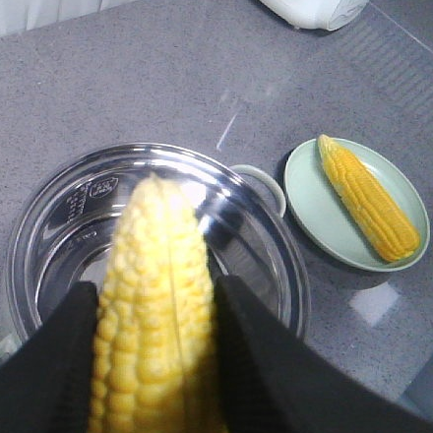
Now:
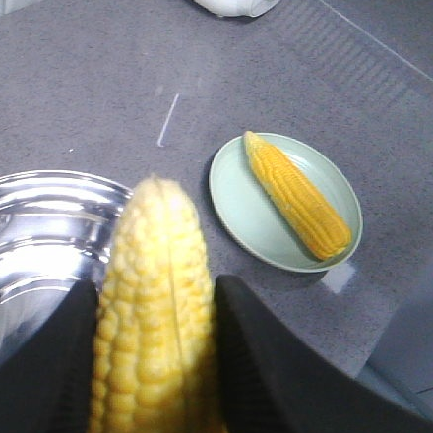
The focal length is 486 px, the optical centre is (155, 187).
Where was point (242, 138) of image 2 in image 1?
[316, 140]
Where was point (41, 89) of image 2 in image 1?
[131, 79]
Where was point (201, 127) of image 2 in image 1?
[275, 128]
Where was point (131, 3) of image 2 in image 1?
[214, 9]
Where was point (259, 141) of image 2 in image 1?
[334, 144]
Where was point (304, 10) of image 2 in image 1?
[376, 29]
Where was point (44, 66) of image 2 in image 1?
[134, 60]
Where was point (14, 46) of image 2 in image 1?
[108, 40]
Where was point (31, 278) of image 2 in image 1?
hidden
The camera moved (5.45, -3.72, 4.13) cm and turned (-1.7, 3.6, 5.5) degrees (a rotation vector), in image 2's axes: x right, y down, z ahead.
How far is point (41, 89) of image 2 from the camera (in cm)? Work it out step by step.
Same point in image 1: (131, 79)
Lens distortion: small
With the camera's turn undone = (131, 79) rotated by (1.7, -3.6, -5.5) degrees = (89, 67)
Shift in x = 89 − 41 = 48 px
Pixels from centre = 89 − 155 = -66 px
Depth = (focal length × move right − pixels from centre × move ahead) ÷ shift = (486 × 5.45 − (-66) × 4.13) ÷ 48 = (2648.7 − (-272.58)) ÷ 48 = 2921.28 ÷ 48 = 60.9 cm
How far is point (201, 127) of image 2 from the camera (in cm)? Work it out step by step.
Same point in image 1: (275, 128)
Lens distortion: small
With the camera's turn undone = (275, 128) rotated by (1.7, -3.6, -5.5) degrees = (237, 104)
Shift in x = 237 − 201 = 36 px
Pixels from centre = 237 − 155 = 82 px
Depth = (focal length × move right − pixels from centre × move ahead) ÷ shift = (486 × 5.45 − 82 × 4.13) ÷ 36 = (2648.7 − 338.66) ÷ 36 = 2310.04 ÷ 36 = 64.2 cm
